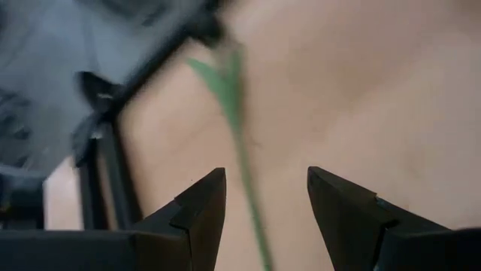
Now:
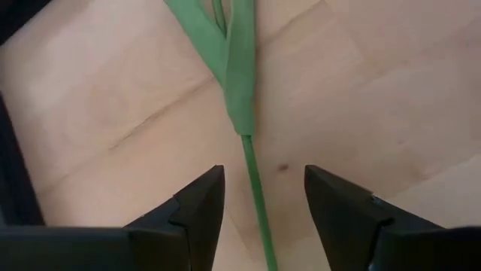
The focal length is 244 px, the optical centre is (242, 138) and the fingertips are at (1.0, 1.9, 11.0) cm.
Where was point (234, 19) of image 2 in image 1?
[228, 72]
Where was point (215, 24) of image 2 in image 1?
[222, 79]
